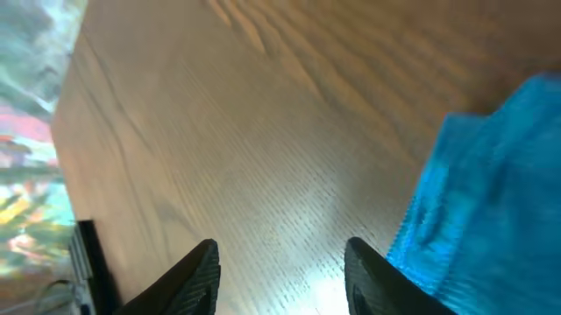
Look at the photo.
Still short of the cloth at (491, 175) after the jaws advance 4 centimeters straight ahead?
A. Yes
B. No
A
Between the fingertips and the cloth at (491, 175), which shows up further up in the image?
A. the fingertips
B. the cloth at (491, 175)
B
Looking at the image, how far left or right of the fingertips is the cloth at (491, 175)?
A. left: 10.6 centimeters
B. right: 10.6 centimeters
B
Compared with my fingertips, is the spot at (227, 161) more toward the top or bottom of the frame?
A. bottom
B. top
B
